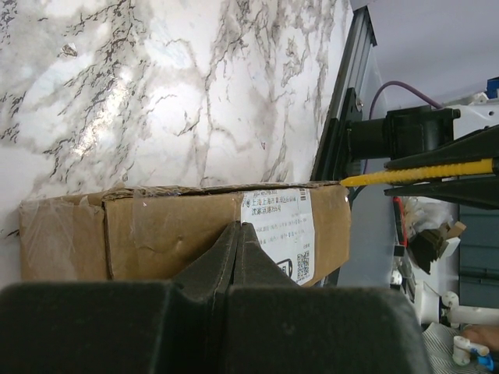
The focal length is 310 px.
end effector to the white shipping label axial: 24 millimetres
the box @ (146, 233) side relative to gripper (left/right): Left
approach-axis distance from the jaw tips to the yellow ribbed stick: 47 millimetres
